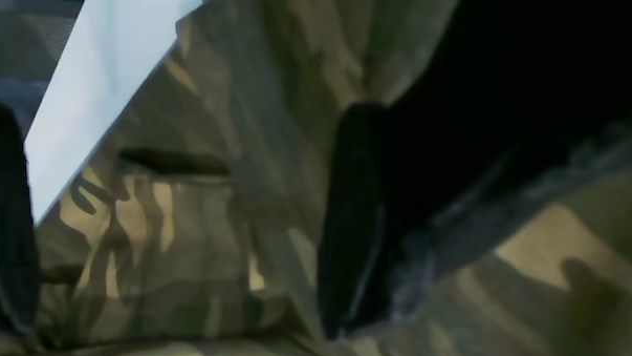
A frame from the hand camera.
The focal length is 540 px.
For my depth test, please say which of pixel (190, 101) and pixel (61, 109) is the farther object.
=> pixel (61, 109)
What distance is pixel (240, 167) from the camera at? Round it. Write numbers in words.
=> twenty centimetres
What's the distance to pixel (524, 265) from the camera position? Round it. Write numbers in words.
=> eighteen centimetres
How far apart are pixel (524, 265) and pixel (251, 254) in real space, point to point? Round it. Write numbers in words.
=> nine centimetres
